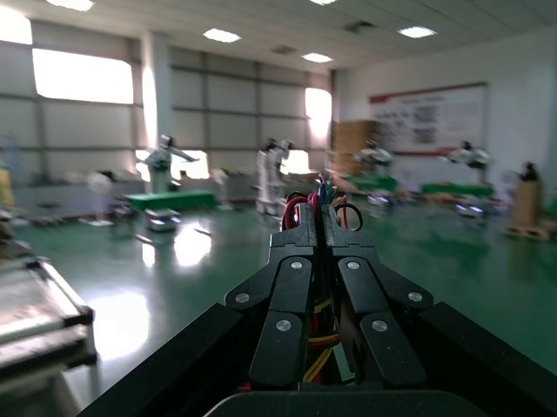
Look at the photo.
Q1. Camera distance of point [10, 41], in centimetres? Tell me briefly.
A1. In camera coordinates, point [10, 41] has a depth of 730 centimetres.

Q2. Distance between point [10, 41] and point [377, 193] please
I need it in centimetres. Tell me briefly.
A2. The direct distance between point [10, 41] and point [377, 193] works out to 870 centimetres.

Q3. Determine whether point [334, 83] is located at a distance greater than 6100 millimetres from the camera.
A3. yes

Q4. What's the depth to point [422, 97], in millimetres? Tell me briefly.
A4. In camera coordinates, point [422, 97] has a depth of 10481 millimetres.

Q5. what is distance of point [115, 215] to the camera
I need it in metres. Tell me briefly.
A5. Along the camera's viewing axis, point [115, 215] is 7.27 metres out.

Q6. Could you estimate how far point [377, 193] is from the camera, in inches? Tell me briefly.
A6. Looking through the camera, point [377, 193] is about 403 inches away.

